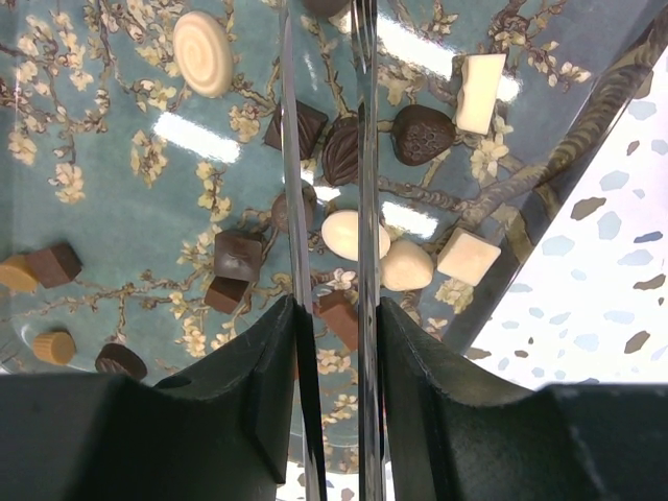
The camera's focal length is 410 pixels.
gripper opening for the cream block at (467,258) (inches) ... 1.1
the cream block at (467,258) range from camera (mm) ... 233
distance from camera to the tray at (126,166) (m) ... 0.232
